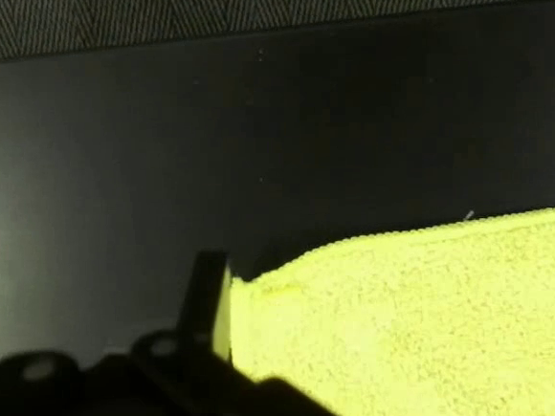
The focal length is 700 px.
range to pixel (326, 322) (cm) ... 27.8
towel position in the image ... (485, 329)
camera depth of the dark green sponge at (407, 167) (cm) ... Not found
